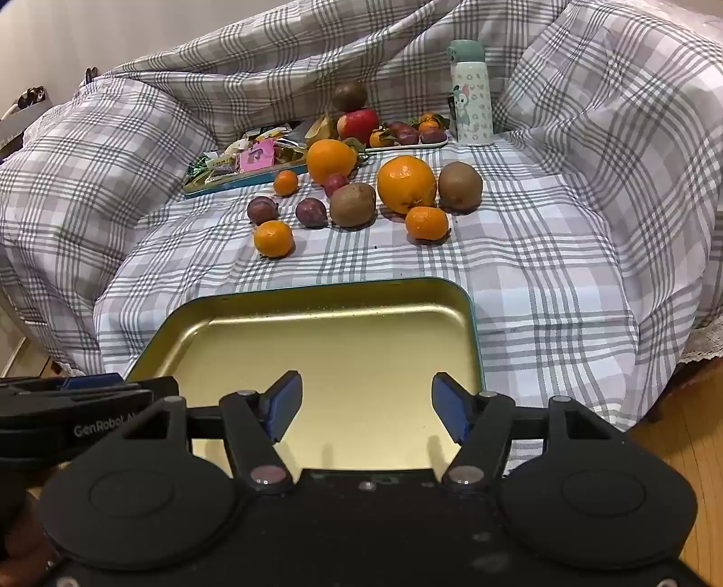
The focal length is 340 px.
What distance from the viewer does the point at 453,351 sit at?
26.6cm

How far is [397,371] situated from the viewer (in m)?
0.263

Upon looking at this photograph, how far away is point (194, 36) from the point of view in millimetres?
489

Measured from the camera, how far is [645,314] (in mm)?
251

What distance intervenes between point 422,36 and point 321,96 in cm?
24.6

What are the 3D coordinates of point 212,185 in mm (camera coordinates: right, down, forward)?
(-284, -201, 536)

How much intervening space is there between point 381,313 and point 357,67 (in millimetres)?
513

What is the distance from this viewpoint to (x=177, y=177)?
1.874 ft

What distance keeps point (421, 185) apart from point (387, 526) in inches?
13.57

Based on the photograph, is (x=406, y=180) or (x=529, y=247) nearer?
(x=529, y=247)

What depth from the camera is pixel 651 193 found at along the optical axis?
232 mm

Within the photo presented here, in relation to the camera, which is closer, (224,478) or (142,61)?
(224,478)

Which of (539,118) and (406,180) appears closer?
(406,180)

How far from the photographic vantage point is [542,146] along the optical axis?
416 millimetres

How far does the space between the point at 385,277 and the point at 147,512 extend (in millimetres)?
285

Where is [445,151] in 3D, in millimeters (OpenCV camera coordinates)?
(122, -236, 503)

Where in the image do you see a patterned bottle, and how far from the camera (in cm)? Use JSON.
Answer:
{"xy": [472, 92], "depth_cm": 46.0}

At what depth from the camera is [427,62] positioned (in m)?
0.505
